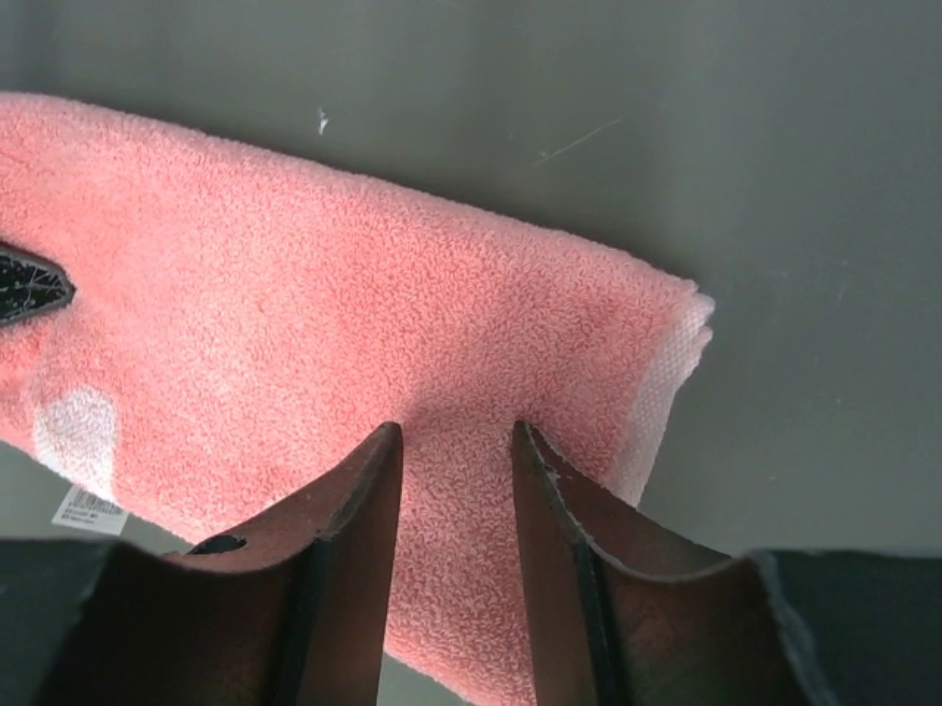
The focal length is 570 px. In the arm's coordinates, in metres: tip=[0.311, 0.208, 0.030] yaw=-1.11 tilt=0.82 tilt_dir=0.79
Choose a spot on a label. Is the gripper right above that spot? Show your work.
Label: pixel (83, 511)
Going straight down, the gripper lands at: (464, 440)
Offset right in the picture ≈ -0.163 m
Offset up in the picture ≈ -0.045 m
Picture right, in the arm's axes = (cos(yaw), sin(yaw)) = (cos(-1.11), sin(-1.11)) = (0.445, -0.896)
Picture up, in the arm's axes = (-sin(yaw), cos(yaw)) = (0.896, 0.445)
Move = offset right × picture right + offset up × picture up = -0.163 × (0.445, -0.896) + (-0.045) × (0.896, 0.445) = (-0.113, 0.126) m
Goal = tip + move = (0.311, 0.208) + (-0.113, 0.126) = (0.198, 0.334) m
Length of the move = √((-0.113)² + 0.126²) = 0.169 m
Lined up (within 0.02 m)? 0.169 ≥ 0.02, so no
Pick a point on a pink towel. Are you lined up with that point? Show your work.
Pink towel: pixel (273, 305)
Going straight down, the gripper lands at: (464, 440)
Offset right in the picture ≈ -0.060 m
Offset up in the picture ≈ 0.036 m
Picture right, in the arm's axes = (cos(yaw), sin(yaw)) = (cos(-1.11), sin(-1.11)) = (0.445, -0.896)
Picture up, in the arm's axes = (-sin(yaw), cos(yaw)) = (0.896, 0.445)
Move = offset right × picture right + offset up × picture up = -0.060 × (0.445, -0.896) + 0.036 × (0.896, 0.445) = (0.006, 0.070) m
Goal = tip + move = (0.311, 0.208) + (0.006, 0.070) = (0.317, 0.278) m
Length of the move = √(0.006² + 0.070²) = 0.070 m
Lined up (within 0.02 m)? 0.070 ≥ 0.02, so no
